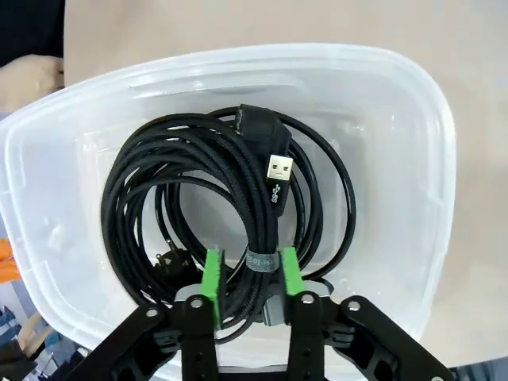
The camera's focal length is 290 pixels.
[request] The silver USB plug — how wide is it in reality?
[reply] 1.4 cm
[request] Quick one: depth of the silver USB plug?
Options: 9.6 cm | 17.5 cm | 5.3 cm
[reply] 17.5 cm
